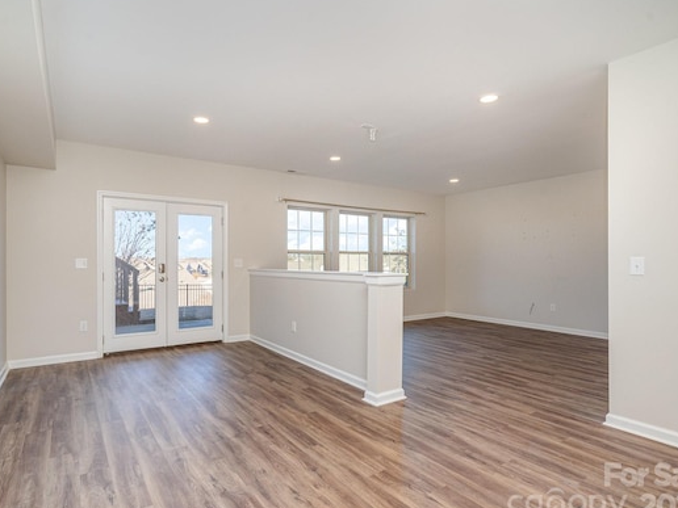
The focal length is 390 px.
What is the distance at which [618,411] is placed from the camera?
2.70 meters

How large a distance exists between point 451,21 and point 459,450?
2483 mm

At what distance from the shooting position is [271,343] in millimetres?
4884

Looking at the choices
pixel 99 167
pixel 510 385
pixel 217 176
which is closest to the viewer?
pixel 510 385

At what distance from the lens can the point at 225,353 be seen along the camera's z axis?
461cm

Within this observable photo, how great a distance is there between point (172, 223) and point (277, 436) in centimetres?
334

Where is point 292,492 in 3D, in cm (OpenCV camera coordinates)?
(-23, 118, 187)

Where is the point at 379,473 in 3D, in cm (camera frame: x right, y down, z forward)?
(21, 117, 206)

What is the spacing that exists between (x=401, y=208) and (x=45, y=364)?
5908 millimetres

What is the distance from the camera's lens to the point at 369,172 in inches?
235

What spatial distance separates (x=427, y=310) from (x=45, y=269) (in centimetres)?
628

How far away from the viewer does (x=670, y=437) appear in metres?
2.46

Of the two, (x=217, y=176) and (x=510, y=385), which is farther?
(x=217, y=176)

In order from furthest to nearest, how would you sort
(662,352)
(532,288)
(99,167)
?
(532,288), (99,167), (662,352)

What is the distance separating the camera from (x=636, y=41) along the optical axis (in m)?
2.48

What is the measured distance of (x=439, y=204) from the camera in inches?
318

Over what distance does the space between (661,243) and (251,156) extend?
4.12m

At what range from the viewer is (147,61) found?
2525 mm

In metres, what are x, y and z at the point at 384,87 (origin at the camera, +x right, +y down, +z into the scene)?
(0.34, -1.29, 3.03)

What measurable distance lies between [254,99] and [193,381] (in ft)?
8.52

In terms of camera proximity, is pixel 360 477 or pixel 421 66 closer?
pixel 360 477

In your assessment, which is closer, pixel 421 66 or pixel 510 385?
pixel 421 66

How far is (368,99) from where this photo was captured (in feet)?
10.7
